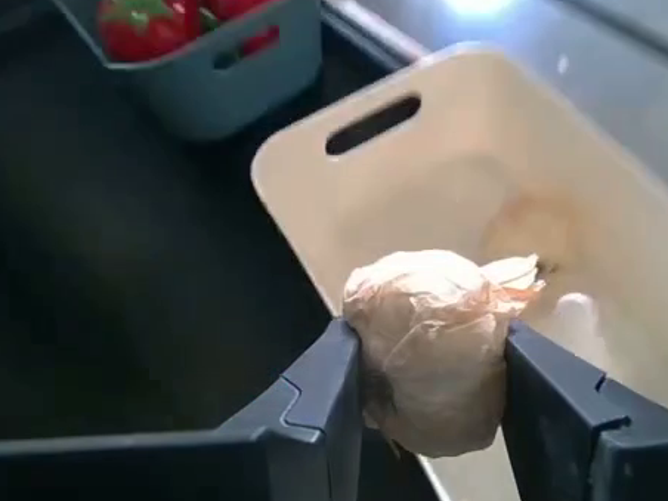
Where in the image do you see the white basket, and how far from the camera (in cm)?

column 652, row 256, 19.1 centimeters

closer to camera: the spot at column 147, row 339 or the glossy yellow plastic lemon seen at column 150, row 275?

not in the image

How far away from the viewer does the spot at column 158, row 383 sit (cm)?

26.3 centimeters

